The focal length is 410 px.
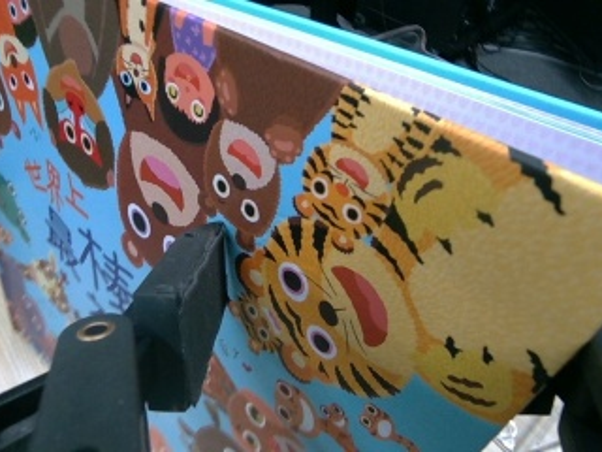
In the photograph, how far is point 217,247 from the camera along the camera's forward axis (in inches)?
3.56

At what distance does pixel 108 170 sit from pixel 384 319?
0.102m

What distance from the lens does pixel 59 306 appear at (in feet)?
0.717

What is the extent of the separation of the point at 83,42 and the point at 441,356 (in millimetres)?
116

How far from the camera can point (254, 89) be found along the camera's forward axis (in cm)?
7.7

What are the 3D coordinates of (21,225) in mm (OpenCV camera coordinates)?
(-144, 0, 208)

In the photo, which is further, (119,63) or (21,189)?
(21,189)

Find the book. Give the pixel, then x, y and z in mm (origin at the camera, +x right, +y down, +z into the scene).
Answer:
[424, 245], at (20, 3, 68)

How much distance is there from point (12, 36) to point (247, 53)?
12.0cm

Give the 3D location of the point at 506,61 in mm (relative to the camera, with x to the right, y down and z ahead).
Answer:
(878, -702, 1741)

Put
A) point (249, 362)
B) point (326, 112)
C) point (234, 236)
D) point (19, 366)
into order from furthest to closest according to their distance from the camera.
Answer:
point (19, 366), point (249, 362), point (234, 236), point (326, 112)

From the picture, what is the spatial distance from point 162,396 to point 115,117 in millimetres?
77

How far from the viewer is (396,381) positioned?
3.23 inches

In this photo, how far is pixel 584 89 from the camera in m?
1.632

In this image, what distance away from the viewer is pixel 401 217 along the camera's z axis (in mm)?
68

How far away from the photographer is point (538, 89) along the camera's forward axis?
162.1 centimetres

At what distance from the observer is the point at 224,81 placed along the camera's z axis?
0.081 metres
